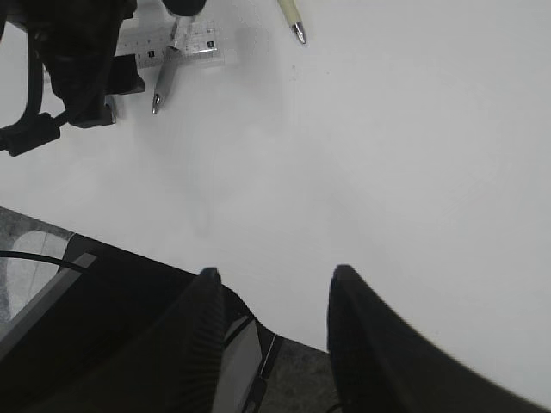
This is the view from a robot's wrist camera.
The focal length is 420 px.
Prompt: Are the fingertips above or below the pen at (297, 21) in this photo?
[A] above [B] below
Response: [B] below

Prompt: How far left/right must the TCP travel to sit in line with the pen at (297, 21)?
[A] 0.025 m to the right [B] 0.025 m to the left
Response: [A] 0.025 m to the right

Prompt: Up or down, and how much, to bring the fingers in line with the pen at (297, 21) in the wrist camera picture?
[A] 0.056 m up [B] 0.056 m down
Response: [A] 0.056 m up

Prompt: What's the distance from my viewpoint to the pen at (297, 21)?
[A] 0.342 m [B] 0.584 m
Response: [A] 0.342 m

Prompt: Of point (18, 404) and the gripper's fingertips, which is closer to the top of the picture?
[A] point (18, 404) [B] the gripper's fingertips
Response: [B] the gripper's fingertips

